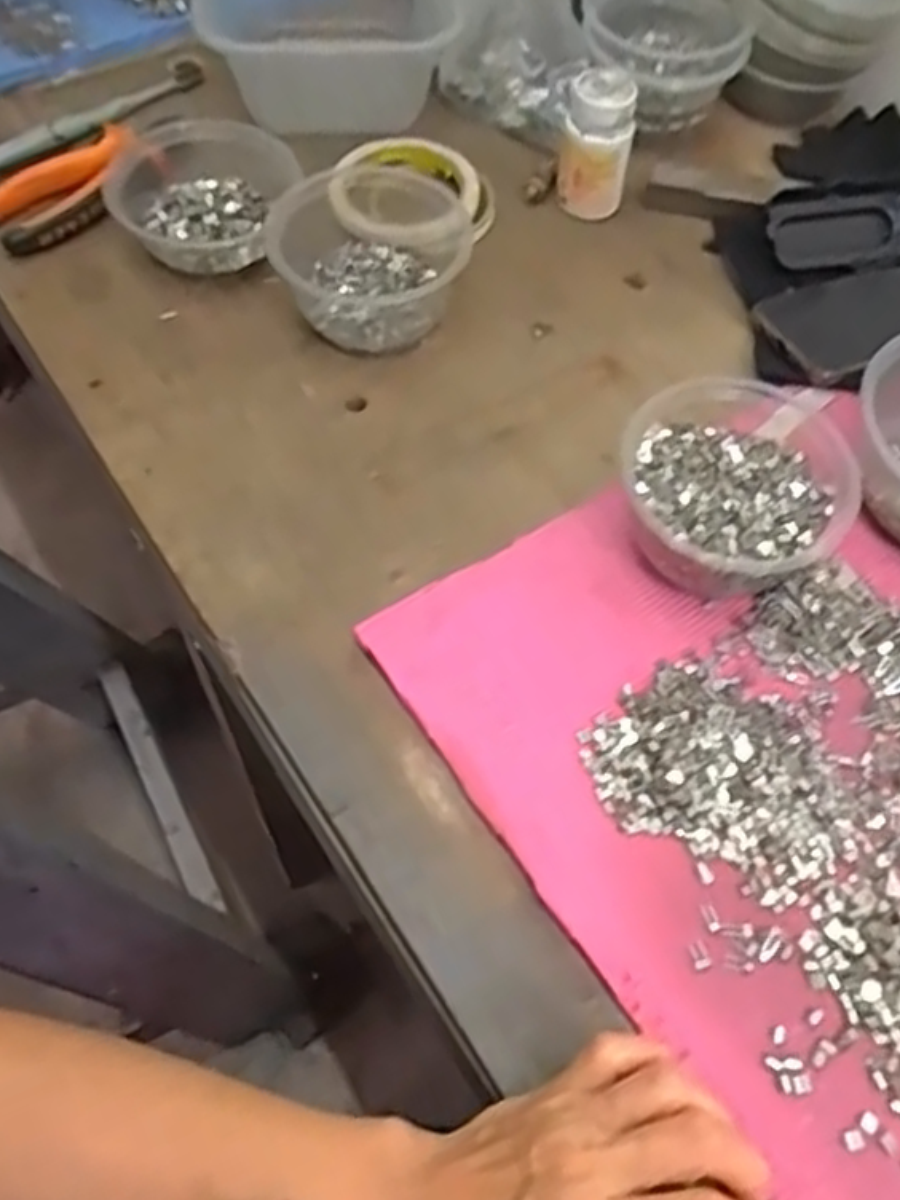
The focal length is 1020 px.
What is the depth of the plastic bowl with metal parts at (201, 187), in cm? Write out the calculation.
Edges: (104, 180), (301, 180)
Physical size ≈ 12.4 cm
Size in pixels = 301 - 104 = 197 px
Depth = focal length · physical size / size in pixels = 1020 · 12.4 / 197 = 64.2 cm
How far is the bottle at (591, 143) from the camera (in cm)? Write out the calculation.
Edges: (606, 66), (585, 221)
Physical size ≈ 10.1 cm
Size in pixels = √((606 - 585)² + (221 - 66)²) = 156 px
Depth = focal length · physical size / size in pixels = 1020 · 10.1 / 156 = 66.0 cm
